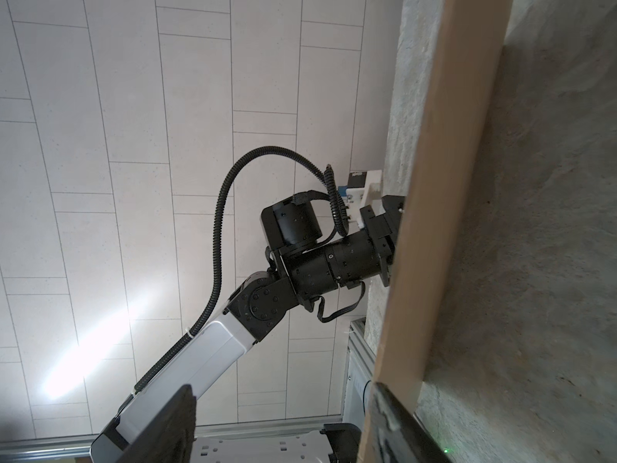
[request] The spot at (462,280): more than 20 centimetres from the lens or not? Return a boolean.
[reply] true
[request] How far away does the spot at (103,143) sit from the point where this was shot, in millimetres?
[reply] 497 millimetres
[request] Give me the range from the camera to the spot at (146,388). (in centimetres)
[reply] 28.5 centimetres
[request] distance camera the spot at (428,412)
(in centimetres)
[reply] 39.0 centimetres
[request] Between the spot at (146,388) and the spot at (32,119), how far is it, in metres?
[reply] 0.543 metres
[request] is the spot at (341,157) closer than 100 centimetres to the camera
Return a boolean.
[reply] true
